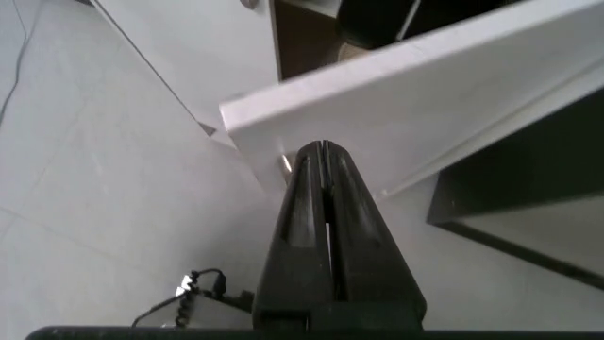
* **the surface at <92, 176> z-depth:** 91.5 cm
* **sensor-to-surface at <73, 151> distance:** 94.1 cm
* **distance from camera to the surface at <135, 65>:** 100.4 cm
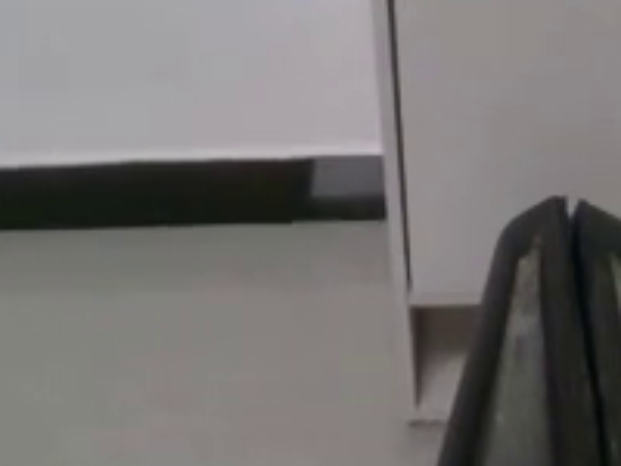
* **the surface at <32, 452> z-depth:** 81.2 cm
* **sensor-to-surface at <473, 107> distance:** 57.0 cm
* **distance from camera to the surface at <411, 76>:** 55.6 cm
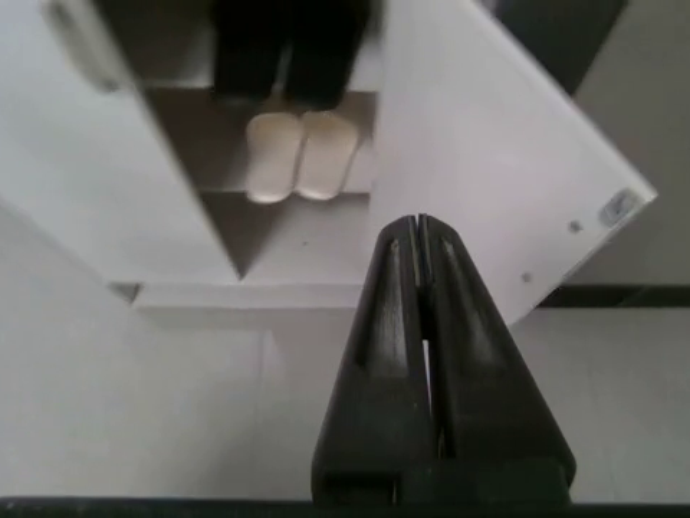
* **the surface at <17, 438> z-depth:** 94.6 cm
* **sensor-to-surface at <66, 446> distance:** 93.6 cm
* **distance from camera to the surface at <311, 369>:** 97.2 cm
